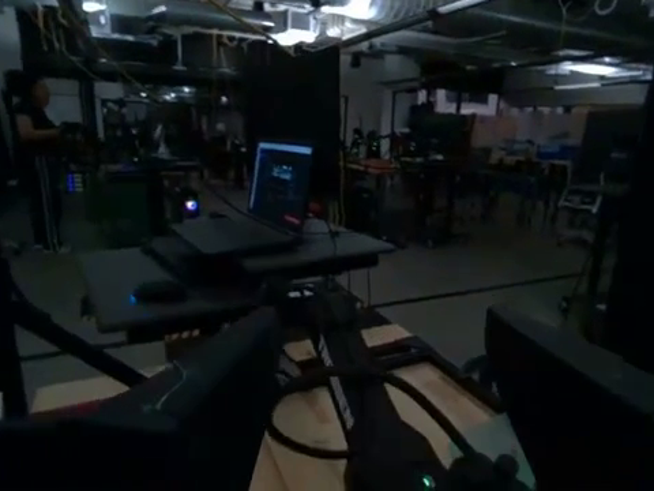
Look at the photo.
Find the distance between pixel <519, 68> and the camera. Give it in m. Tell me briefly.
The depth at pixel <519, 68> is 5.5 meters.
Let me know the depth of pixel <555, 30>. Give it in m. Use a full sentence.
From where the picture was taken, pixel <555, 30> is about 5.2 meters away.
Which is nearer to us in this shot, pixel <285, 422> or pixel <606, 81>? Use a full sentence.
Pixel <285, 422> and pixel <606, 81> differ in depth, and the closer of them is pixel <285, 422>.
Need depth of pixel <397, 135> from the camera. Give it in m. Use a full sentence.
In this image, the depth of pixel <397, 135> is roughly 5.4 meters.
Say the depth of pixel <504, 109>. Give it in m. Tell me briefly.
The distance between the lens and pixel <504, 109> is 5.7 meters.
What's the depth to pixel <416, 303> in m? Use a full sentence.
Relative to the camera, pixel <416, 303> sits at a depth of 3.4 meters.
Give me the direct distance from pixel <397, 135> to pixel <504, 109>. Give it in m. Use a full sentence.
A straight line from pixel <397, 135> to pixel <504, 109> would be 1.5 meters long.
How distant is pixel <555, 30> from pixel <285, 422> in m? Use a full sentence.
Taking depth into account, pixel <285, 422> and pixel <555, 30> are 6.0 meters apart.
